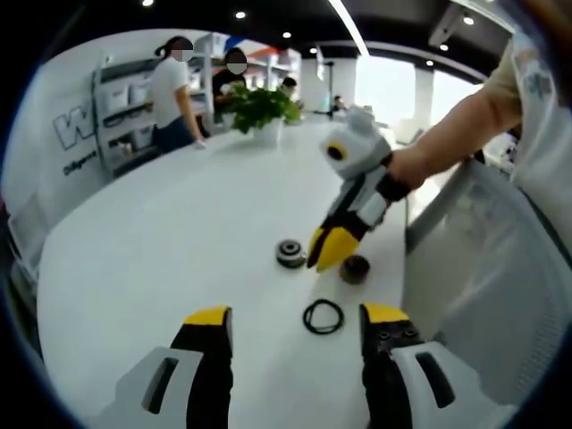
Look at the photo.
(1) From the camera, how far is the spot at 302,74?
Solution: Roughly 3998 mm.
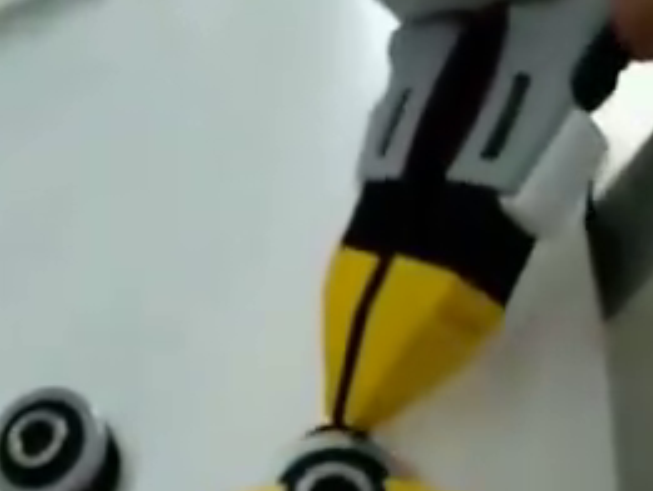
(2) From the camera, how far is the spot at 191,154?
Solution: Roughly 282 mm.
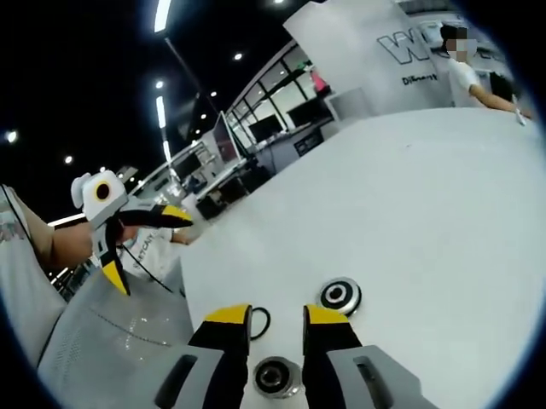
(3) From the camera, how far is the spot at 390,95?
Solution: Roughly 1449 mm.
